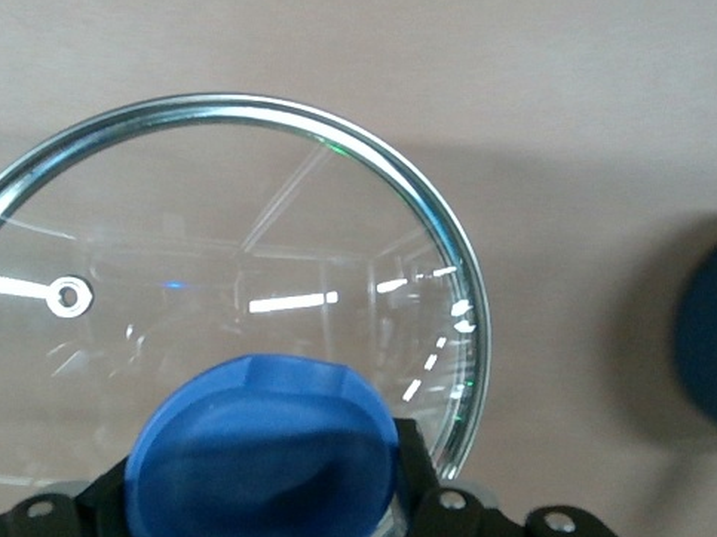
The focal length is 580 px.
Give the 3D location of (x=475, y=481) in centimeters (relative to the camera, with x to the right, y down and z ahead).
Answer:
(8.1, 14.7, 40.8)

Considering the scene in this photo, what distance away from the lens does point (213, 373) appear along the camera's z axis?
0.12 metres

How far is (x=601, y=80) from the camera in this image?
349 mm

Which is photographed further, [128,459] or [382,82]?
[382,82]

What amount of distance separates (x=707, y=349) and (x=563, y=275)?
91mm

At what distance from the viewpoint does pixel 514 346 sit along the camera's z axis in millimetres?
386

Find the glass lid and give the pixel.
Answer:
(186, 245)

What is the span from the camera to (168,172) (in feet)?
1.08

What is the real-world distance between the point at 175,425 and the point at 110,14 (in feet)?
0.90

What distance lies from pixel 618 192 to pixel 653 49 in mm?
86

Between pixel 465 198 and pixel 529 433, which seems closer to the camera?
pixel 465 198

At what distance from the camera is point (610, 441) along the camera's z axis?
1.352ft

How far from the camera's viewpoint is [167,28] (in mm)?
312

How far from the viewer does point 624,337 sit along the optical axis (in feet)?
1.29

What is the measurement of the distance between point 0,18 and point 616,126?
36.3 cm

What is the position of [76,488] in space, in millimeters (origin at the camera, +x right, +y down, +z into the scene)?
(-58, 46, 116)

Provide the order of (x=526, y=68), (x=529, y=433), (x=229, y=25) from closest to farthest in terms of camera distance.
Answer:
(x=229, y=25) → (x=526, y=68) → (x=529, y=433)

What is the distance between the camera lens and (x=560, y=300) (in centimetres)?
38.1
